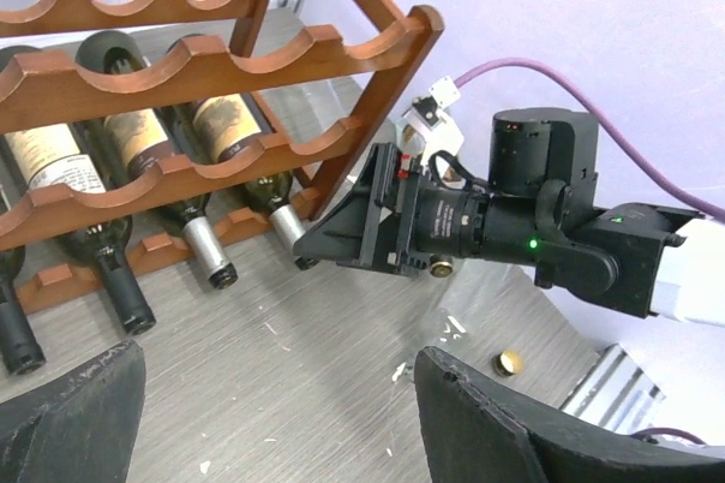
the scalloped rail located at (48, 90) is the destination; in depth from the camera, the green wine bottle located at (143, 138) goes closer
Side of the gripper the scalloped rail located at (48, 90) is on (as seen in the image): left
To sit at the horizontal centre of the frame, the green wine bottle located at (143, 138) should move right.
